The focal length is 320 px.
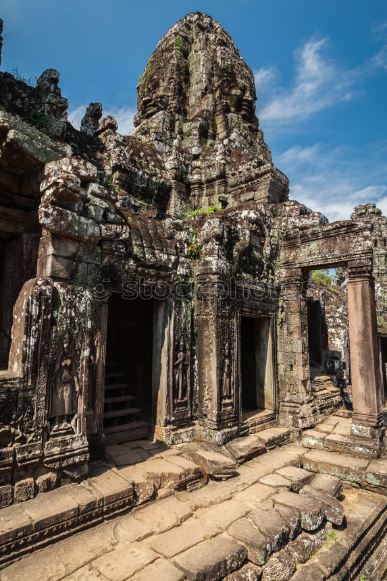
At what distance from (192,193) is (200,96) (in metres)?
4.89

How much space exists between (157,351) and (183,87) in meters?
10.9

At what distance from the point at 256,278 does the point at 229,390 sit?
2607 mm

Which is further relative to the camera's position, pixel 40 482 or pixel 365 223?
pixel 365 223

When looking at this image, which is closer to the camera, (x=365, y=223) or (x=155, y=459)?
(x=155, y=459)

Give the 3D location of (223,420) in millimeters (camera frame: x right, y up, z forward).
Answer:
(561, -2433, 6034)

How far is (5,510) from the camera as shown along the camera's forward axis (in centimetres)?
336

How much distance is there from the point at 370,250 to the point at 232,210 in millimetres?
3529

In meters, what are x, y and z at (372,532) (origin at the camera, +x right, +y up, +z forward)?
(2.64, -3.57, 4.69)

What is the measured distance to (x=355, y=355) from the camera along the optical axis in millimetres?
6793

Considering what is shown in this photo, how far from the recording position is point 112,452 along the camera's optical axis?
17.3 ft

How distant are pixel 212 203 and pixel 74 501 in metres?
7.92

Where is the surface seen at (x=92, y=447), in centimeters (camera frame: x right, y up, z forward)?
(-145, -227, 474)

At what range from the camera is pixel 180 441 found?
19.3 ft

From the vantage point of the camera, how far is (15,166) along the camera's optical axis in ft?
15.0

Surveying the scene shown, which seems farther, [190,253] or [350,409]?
[350,409]

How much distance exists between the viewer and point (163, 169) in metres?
9.53

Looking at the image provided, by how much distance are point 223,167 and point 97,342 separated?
271 inches

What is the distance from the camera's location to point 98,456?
15.6ft

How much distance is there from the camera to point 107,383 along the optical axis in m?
7.59

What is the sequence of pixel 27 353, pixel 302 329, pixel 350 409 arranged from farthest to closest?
pixel 350 409 → pixel 302 329 → pixel 27 353

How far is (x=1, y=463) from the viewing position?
136 inches

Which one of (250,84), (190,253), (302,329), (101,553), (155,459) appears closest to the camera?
(101,553)
